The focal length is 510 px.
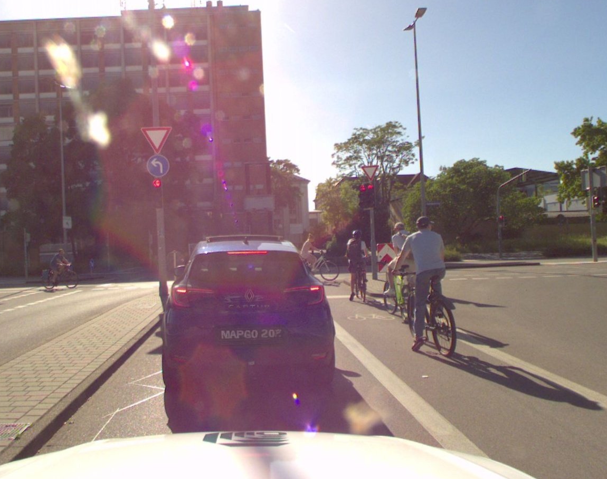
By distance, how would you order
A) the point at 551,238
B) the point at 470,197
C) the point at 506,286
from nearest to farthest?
1. the point at 506,286
2. the point at 470,197
3. the point at 551,238

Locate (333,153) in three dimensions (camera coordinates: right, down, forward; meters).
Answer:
(3.52, -11.50, 70.51)

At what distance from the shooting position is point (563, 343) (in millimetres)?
7775

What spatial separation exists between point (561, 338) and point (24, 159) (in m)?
52.4

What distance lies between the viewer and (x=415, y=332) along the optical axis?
7.12 m

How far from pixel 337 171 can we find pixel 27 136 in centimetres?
4092

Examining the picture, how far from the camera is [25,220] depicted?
145 ft

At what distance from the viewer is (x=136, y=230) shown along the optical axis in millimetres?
49096

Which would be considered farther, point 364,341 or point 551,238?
point 551,238

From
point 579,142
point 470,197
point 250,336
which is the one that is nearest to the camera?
point 250,336

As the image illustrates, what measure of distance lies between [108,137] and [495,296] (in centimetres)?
4435

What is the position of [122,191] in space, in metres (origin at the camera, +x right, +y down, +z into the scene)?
(-18.20, -4.76, 48.95)

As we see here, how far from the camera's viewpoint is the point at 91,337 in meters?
7.33

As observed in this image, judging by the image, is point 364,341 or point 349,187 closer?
point 364,341

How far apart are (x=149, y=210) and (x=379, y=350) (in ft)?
157

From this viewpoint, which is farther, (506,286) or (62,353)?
(506,286)

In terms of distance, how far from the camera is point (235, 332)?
16.3ft

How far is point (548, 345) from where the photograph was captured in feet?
24.8

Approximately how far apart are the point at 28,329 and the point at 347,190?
238ft

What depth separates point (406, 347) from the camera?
24.3 feet

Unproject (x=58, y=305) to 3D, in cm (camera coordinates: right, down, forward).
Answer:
(-670, 178, 1311)

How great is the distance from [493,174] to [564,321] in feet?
118

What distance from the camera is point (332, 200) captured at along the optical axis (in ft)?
253
